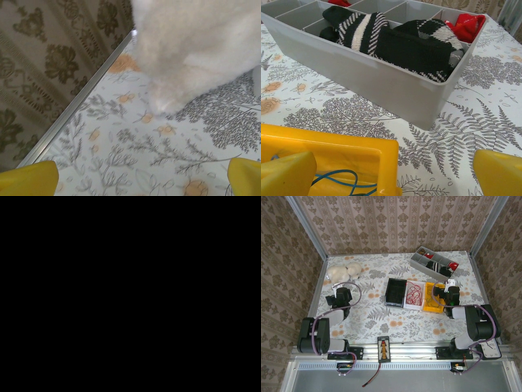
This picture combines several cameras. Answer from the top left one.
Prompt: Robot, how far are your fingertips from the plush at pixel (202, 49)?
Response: 11.3 centimetres

